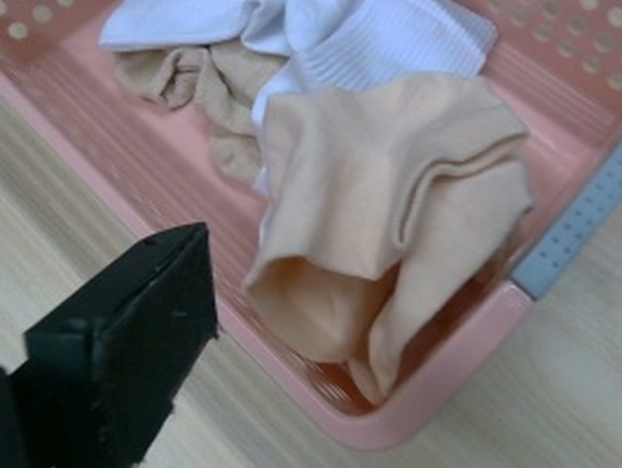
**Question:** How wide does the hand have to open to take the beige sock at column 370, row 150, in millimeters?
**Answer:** 73

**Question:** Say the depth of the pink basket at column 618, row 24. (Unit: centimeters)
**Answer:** 22.4

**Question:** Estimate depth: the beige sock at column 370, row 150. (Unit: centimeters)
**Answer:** 18.3

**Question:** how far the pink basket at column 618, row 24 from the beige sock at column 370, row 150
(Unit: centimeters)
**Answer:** 13.2

